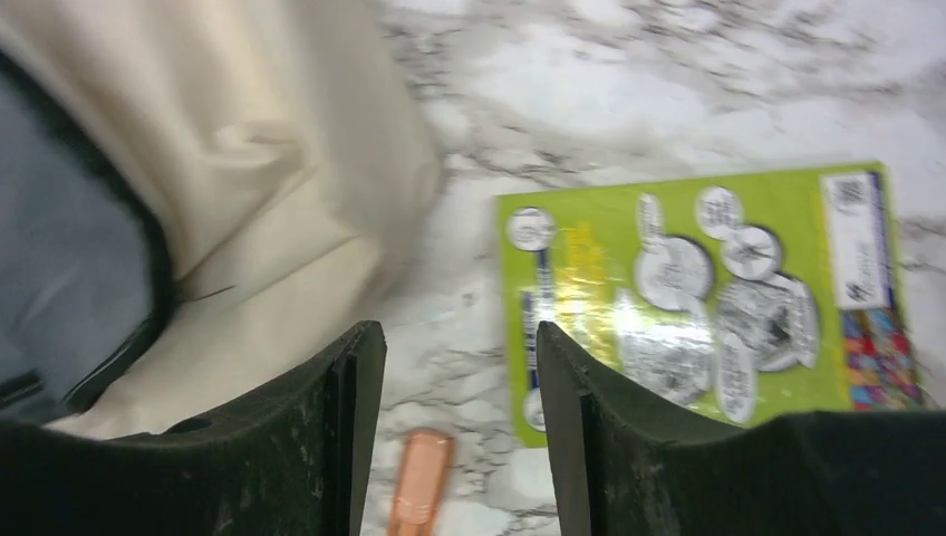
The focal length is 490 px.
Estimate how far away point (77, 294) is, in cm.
23.1
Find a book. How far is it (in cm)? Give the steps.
Pixel: (717, 281)
Edge pixels: (506, 322), (898, 284)
Size in the image = sqrt((898 - 506)^2 + (322 - 284)^2) = 394 px
Real size: about 19.5 cm
Depth = focal length * real size / size in the image = 490 * 19.5 / 394 = 24.3 cm
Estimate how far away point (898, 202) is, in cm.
26.0
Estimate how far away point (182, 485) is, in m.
0.050
